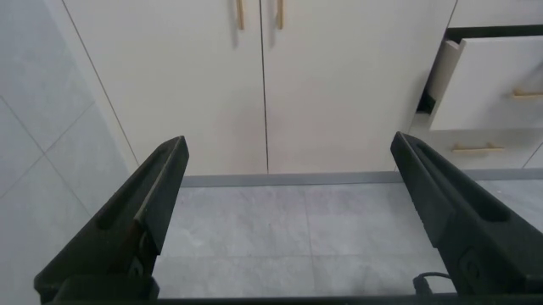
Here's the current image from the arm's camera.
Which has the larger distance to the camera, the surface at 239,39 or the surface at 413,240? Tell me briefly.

The surface at 413,240, I'd say.

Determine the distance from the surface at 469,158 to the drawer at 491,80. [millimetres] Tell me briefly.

Around 306 mm, point to point.

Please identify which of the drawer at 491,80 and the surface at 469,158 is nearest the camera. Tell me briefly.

The drawer at 491,80 is closer to the camera.

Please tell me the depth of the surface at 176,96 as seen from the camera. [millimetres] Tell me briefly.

Close to 685 mm.

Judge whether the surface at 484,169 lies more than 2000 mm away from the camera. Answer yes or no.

no

